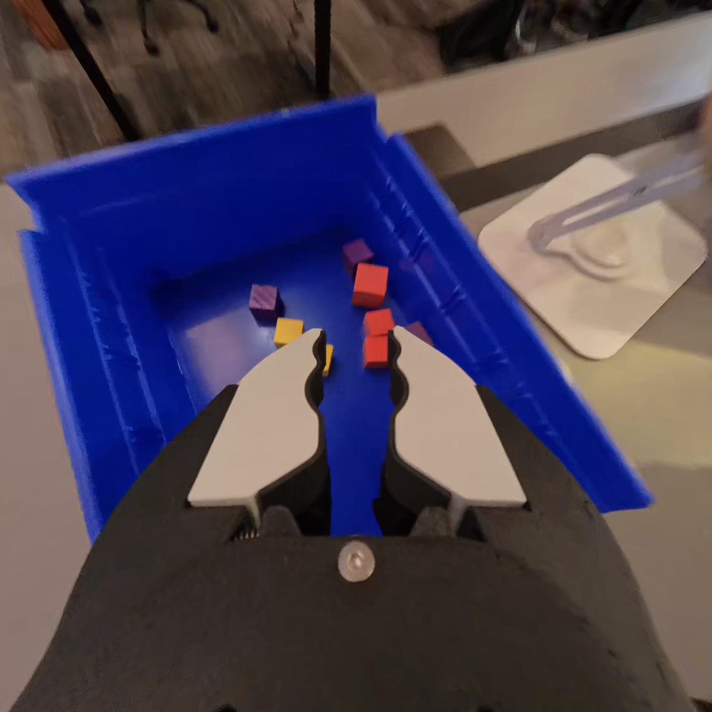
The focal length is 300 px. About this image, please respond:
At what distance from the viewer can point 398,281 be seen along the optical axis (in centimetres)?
24.8

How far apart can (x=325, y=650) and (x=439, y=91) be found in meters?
0.496

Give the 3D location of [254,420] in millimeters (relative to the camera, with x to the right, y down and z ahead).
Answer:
(-27, 17, 80)

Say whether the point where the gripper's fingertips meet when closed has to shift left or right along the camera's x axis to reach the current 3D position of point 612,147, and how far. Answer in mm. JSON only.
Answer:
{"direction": "right", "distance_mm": 310}

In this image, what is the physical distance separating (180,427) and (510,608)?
200mm

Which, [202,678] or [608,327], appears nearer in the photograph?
[202,678]

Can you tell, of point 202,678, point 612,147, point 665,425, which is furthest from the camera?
point 612,147

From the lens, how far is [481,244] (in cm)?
29.4

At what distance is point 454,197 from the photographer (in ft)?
1.030

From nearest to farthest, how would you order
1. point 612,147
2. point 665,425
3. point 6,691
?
point 6,691
point 665,425
point 612,147

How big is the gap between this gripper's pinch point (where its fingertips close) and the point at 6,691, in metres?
0.283

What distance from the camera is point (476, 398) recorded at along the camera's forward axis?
0.286 feet

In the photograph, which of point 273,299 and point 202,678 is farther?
point 273,299

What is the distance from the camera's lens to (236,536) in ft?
0.190

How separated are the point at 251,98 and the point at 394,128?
187.8 centimetres

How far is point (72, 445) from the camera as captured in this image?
117 millimetres

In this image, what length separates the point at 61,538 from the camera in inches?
7.57

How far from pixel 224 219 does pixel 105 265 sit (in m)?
0.083

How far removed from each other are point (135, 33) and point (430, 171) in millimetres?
2542

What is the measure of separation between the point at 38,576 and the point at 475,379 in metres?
0.306

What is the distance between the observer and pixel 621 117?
0.382 metres

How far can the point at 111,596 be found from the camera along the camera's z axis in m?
0.048

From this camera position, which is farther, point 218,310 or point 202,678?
point 218,310

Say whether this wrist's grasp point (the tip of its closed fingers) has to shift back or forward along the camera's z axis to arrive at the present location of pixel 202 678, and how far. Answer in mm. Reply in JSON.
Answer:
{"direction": "back", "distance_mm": 105}

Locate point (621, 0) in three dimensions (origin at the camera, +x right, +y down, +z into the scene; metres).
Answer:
(1.856, -2.484, 2.090)

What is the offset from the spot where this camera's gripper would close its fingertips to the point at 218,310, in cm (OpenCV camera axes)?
(-11.4, -2.7, 10.4)

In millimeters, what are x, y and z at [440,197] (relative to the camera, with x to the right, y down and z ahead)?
(50, -94, 178)
